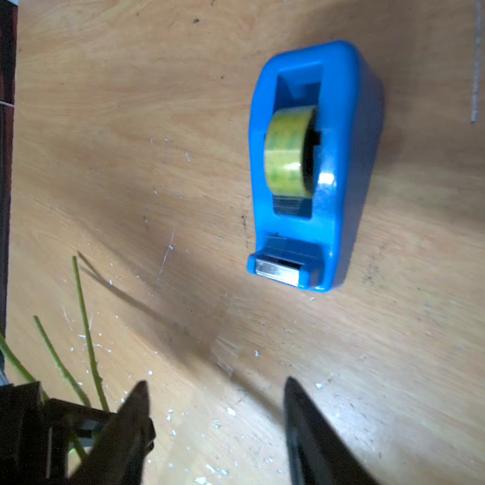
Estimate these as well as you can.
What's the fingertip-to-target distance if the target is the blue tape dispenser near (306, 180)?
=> About 96mm.
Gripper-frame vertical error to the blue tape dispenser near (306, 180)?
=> Up 54mm.
